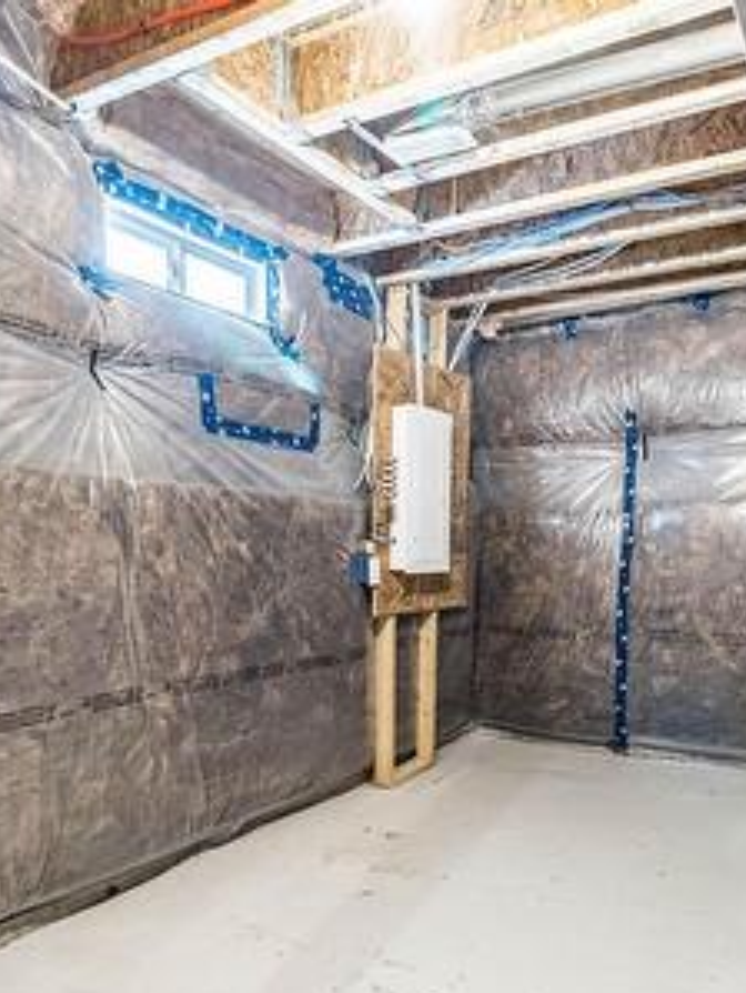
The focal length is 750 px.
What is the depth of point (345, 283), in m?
3.190
